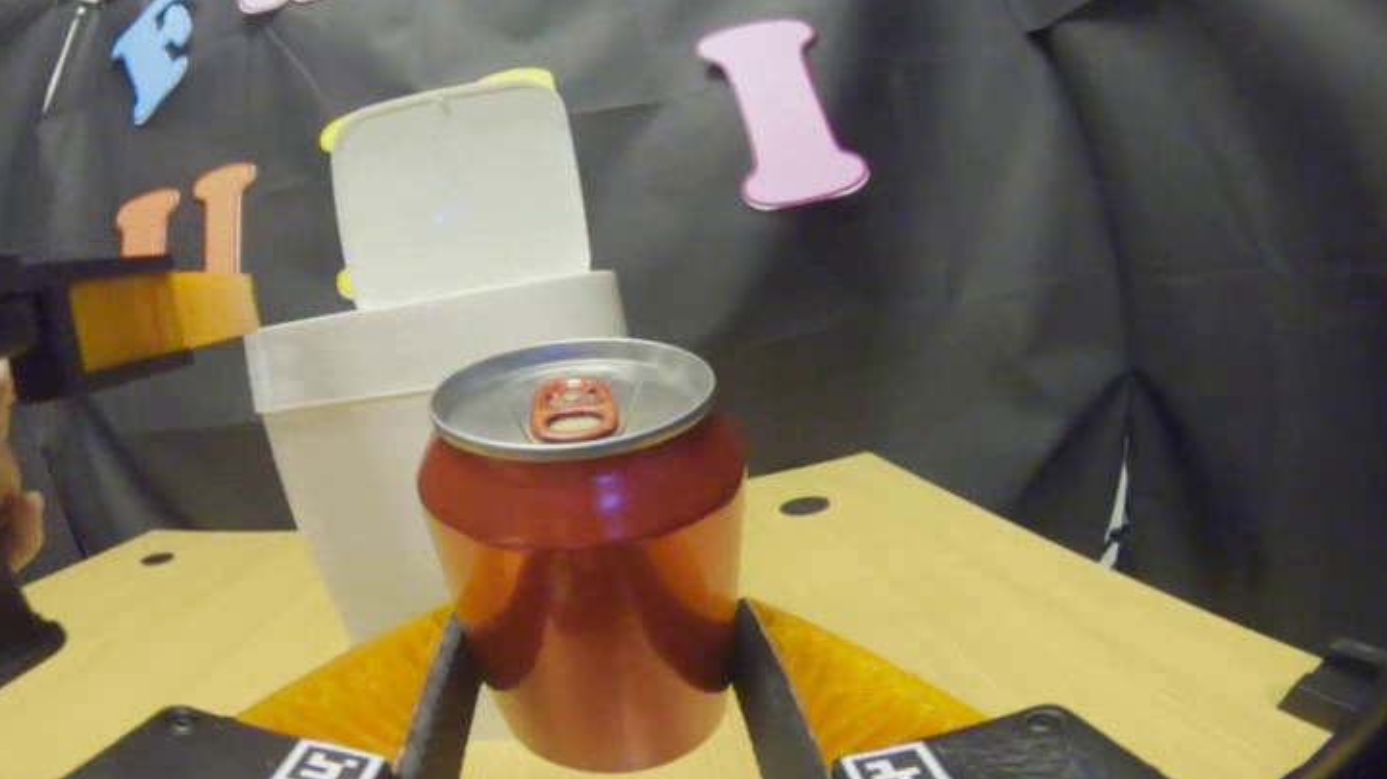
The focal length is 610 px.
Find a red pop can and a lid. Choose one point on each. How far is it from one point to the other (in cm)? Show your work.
Red pop can: at (581, 476), depth ≈ 9.5 cm
Lid: at (581, 399), depth ≈ 11.0 cm
Difference across the image ≈ 1.2 cm
Depth difference = 11.0 - 9.5 = 1.5 cm
Distance = √(difference across the image² + depth difference²) = √(1.2² + 1.5²) = 1.9 cm
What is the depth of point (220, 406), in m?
0.786
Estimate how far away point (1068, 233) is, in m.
0.684
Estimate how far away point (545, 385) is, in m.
0.117
